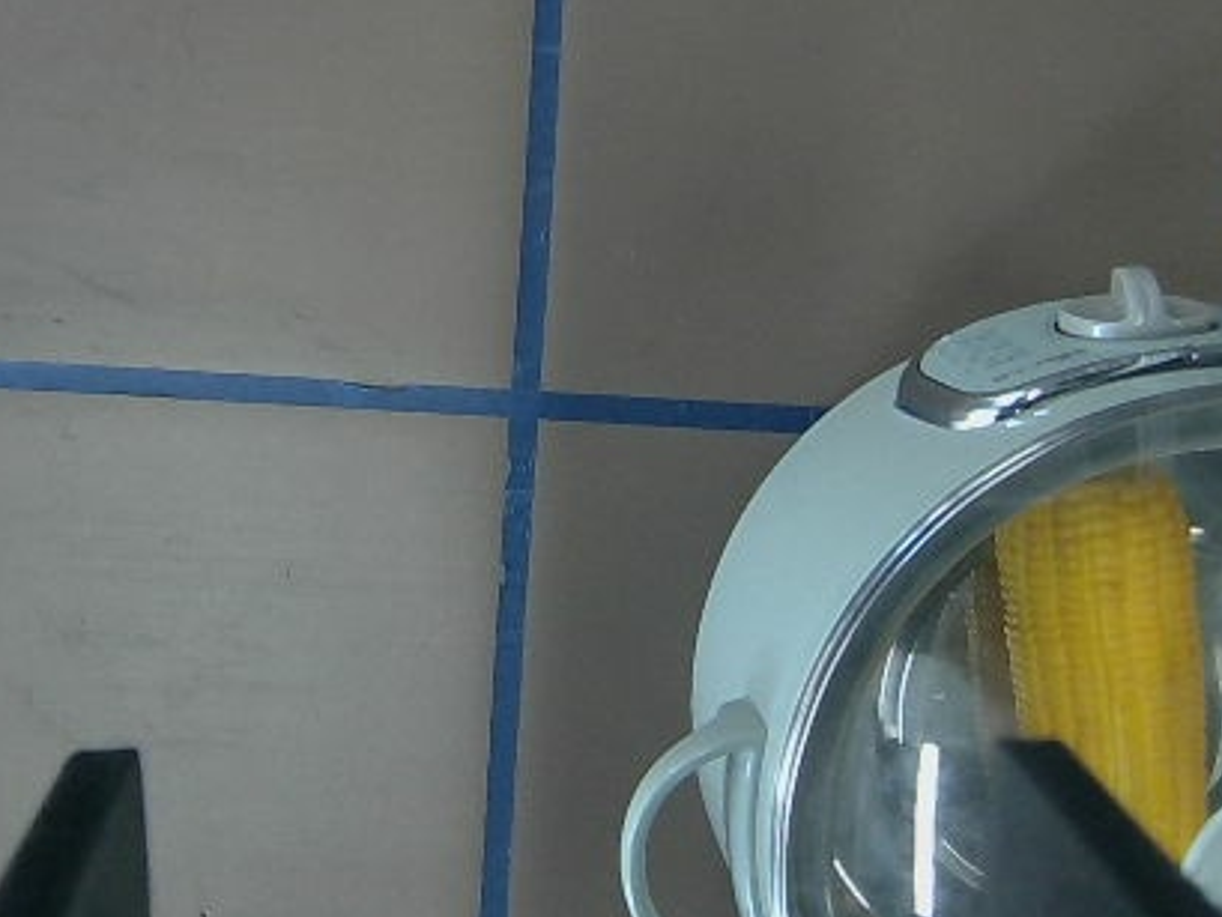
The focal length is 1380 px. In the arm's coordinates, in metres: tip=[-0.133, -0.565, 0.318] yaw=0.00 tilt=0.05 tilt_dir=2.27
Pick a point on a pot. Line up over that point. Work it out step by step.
Pot: pixel (829, 548)
Spot straight below the gripper: (516, 388)
Gap right in the image ≈ 0.082 m
Gap up in the image ≈ -0.030 m
Image right, in the arm's axes = (cos(yaw), sin(yaw)) = (cos(0.00), sin(0.00)) = (1.000, 0.000)
Image up, in the arm's axes = (-sin(yaw), cos(yaw)) = (0.000, 1.000)
Move = gap right × image right + gap up × image up = 0.082 × (1.000, 0.000) + (-0.030) × (0.000, 1.000) = (0.082, -0.030) m
New position = tip + move = (-0.133, -0.565) + (0.082, -0.030) = (-0.051, -0.595) m
Length of the move = √(0.082² + (-0.030)²) = 0.087 m
Already lined up (within 0.02 m)? 0.087 ≥ 0.02, so no
